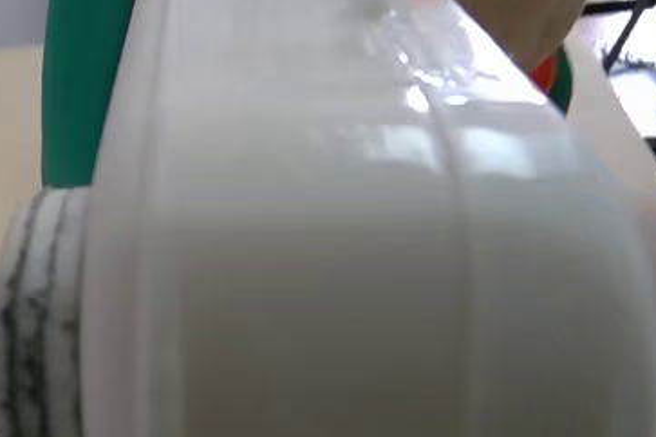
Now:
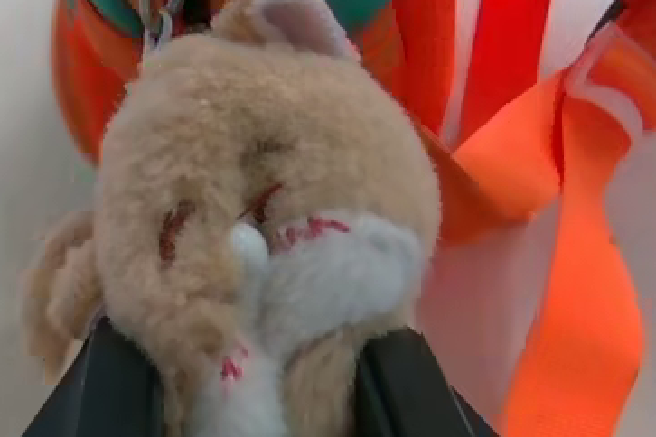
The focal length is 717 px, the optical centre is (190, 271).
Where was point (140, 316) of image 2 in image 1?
moved
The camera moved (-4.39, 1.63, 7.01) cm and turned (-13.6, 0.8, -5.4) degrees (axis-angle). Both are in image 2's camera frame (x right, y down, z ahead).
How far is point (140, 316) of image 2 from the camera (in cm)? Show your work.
In image 1: it moved, so can't triangulate
Depth by eye ≈ 7.2 cm
